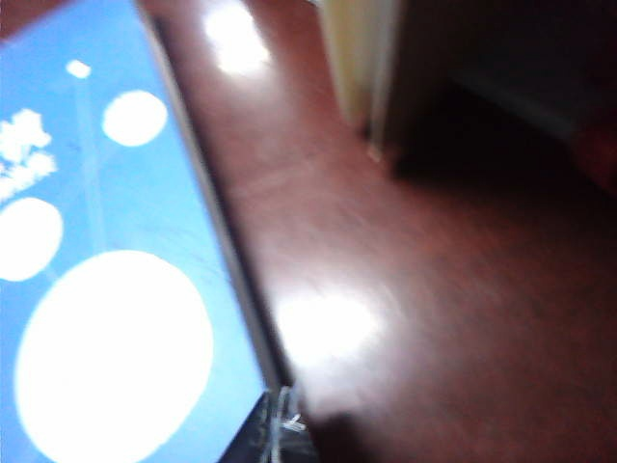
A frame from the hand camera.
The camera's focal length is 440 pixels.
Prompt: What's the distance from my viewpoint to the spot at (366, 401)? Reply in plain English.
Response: Close to 0.120 m.

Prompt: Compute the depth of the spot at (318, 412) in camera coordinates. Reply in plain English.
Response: Estimated at 0.122 m.

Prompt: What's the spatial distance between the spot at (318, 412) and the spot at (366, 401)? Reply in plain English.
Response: 0.014 m

